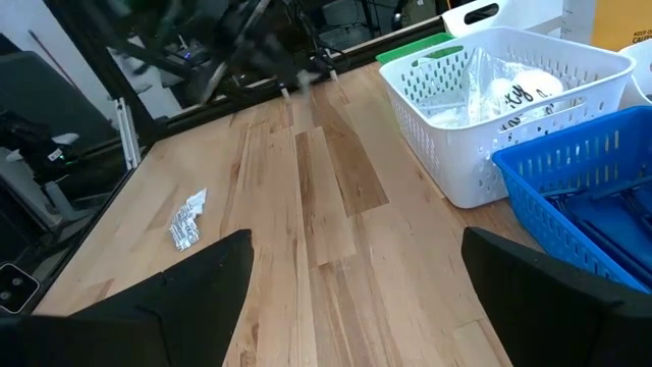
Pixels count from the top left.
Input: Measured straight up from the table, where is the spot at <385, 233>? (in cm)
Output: 0.0 cm
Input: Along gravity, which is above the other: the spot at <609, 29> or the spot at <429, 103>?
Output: the spot at <609, 29>
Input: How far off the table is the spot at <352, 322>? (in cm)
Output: 0.0 cm
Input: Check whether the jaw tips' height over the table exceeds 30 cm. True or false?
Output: false
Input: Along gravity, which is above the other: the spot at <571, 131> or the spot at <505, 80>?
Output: the spot at <505, 80>
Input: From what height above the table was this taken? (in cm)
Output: 20.9 cm
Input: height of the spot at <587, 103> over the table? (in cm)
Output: 7.5 cm
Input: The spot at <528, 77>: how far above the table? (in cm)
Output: 8.6 cm
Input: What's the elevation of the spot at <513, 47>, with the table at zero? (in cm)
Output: 6.9 cm
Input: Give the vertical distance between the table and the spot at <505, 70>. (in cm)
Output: 9.0 cm
